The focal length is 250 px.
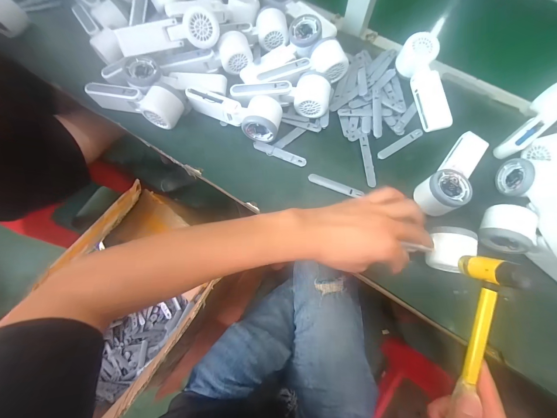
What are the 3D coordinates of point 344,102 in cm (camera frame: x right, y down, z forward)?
(11.7, -18.9, 43.4)

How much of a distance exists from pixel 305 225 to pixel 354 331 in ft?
0.923

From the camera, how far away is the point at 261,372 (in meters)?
0.410

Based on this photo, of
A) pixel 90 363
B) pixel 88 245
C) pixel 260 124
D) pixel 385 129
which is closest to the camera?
pixel 90 363

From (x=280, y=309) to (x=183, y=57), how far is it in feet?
1.631

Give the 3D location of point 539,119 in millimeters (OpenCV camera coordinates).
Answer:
(422, -144, 395)

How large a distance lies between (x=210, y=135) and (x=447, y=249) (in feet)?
1.346

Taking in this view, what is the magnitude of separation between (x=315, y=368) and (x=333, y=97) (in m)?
0.477

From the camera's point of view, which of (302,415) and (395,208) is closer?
(395,208)

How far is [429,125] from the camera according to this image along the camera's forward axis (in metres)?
0.422

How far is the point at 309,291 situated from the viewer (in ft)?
1.508

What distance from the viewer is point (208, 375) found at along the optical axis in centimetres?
41.7

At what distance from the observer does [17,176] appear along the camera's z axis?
465mm

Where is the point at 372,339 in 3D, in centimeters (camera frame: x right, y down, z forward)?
(38.8, 53.2, 100.4)

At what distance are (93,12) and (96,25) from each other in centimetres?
3.6

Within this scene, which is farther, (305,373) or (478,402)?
(305,373)

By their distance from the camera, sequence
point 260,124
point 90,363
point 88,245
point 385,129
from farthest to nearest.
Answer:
1. point 88,245
2. point 385,129
3. point 260,124
4. point 90,363

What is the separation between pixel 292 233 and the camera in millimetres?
269

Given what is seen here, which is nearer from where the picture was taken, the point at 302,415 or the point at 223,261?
the point at 223,261

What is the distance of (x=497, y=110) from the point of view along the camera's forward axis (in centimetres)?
43.4

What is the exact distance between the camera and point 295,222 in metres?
0.270

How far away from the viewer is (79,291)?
0.219 metres

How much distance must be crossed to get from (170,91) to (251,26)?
198mm
